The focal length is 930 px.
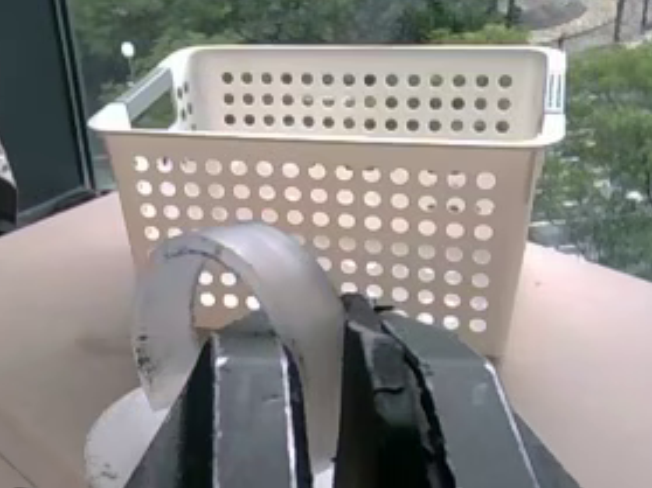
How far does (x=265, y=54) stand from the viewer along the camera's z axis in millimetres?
670

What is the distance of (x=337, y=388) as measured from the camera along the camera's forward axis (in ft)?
0.304

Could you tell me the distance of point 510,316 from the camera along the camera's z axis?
51.4 centimetres

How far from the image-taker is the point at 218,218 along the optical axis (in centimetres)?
53.7

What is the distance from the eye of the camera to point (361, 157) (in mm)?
503

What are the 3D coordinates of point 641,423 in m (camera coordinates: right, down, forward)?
(0.149, 0.087, 0.458)

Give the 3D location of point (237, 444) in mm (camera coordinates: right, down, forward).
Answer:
(-7, 15, 68)

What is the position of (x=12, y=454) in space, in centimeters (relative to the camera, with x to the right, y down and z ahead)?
(-16.2, 10.9, 46.1)

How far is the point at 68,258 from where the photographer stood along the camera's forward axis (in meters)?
0.652

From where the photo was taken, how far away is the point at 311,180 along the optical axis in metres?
0.515

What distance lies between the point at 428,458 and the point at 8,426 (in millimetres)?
455

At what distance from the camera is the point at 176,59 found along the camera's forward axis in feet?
2.187

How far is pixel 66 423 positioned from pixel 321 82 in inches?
12.02

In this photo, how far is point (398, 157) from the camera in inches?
19.64
